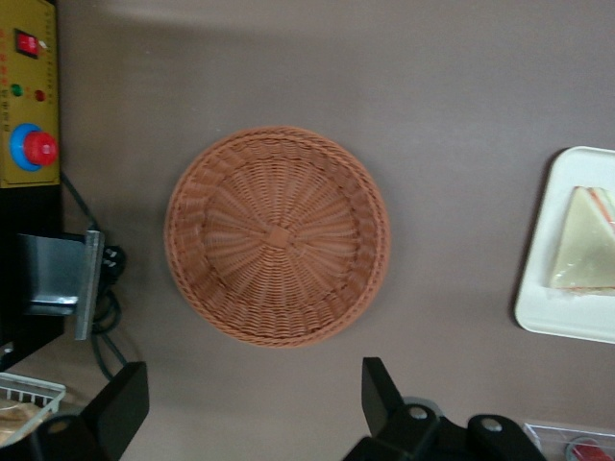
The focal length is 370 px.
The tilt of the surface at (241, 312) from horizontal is 49°.
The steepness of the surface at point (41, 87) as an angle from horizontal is 85°.
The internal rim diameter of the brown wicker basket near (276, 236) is 10.8 inches.
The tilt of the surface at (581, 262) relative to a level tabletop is 1°.
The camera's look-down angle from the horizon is 80°.
